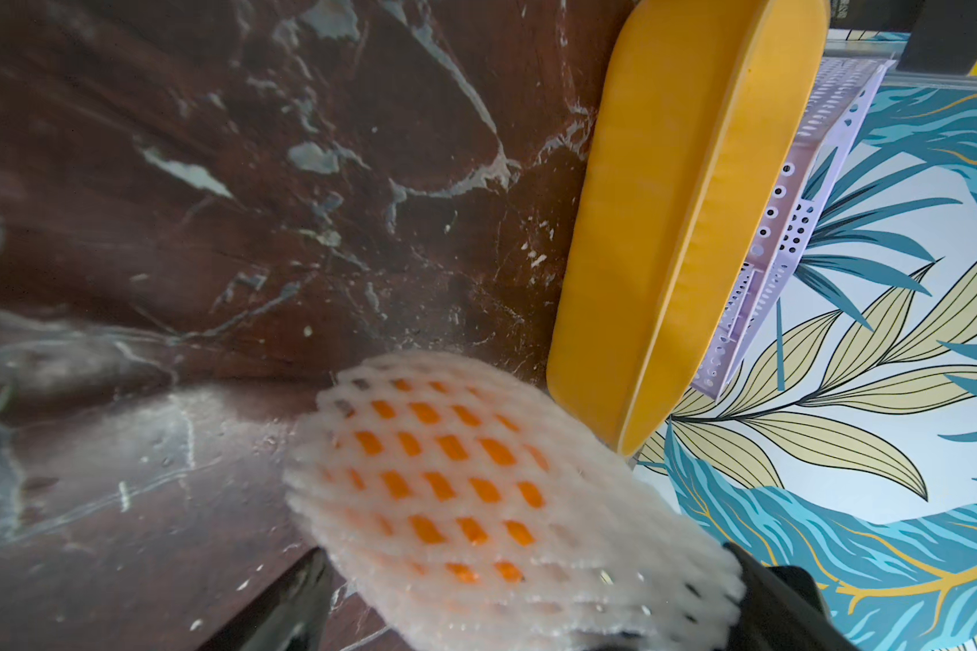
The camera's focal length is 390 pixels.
1. fingertips to the yellow bin near [712, 67] under 0.4 m? True or false?
true
